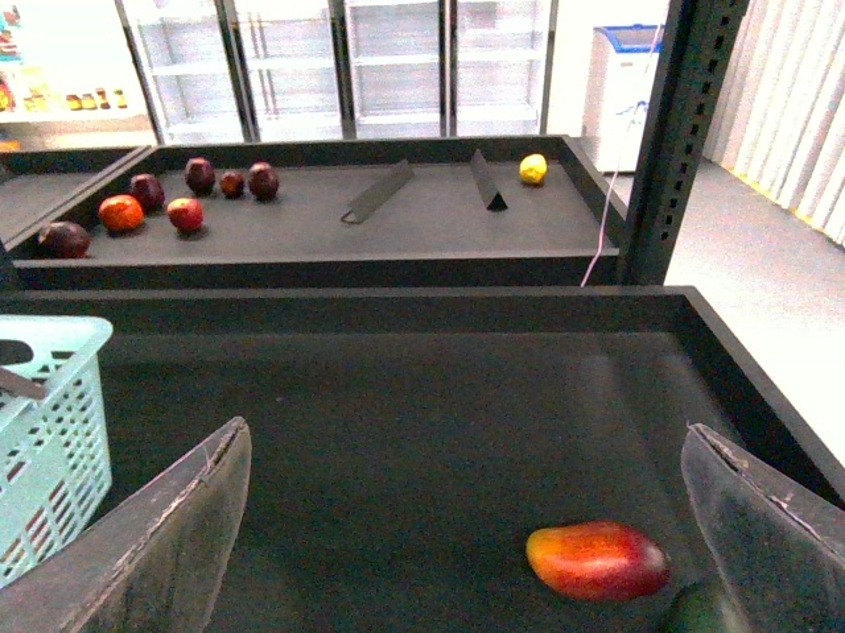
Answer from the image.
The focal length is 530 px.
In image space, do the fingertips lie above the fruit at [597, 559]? yes
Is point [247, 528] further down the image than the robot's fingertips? yes
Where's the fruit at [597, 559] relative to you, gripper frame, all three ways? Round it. right: 15 cm, down: 34 cm and forward: 22 cm
